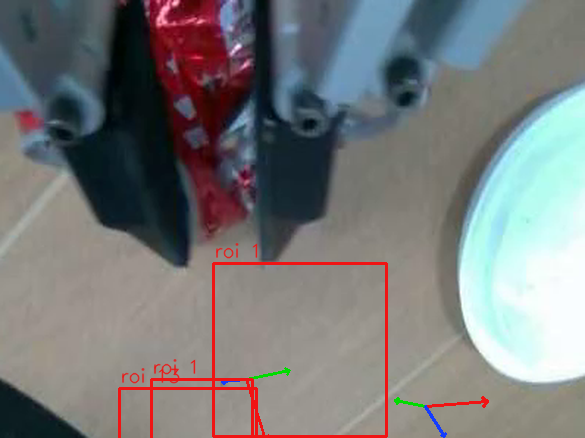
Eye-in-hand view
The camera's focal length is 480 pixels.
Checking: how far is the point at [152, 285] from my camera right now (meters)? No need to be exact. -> 0.17 m
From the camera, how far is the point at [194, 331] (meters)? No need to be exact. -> 0.18 m
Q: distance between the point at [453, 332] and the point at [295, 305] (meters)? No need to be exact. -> 0.07 m
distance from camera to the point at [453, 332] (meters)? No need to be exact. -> 0.20 m
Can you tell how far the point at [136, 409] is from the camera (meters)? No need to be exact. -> 0.18 m
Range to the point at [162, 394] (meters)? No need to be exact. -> 0.18 m
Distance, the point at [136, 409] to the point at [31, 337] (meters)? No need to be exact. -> 0.04 m
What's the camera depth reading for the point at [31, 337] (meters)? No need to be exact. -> 0.17 m
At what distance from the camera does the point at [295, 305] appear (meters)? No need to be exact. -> 0.18 m
